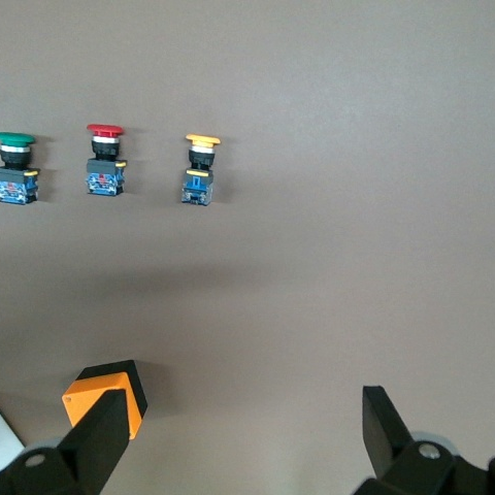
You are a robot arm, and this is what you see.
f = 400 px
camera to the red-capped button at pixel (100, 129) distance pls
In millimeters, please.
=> 436 millimeters
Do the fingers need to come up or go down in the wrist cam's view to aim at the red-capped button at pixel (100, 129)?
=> up
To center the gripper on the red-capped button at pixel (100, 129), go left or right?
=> left
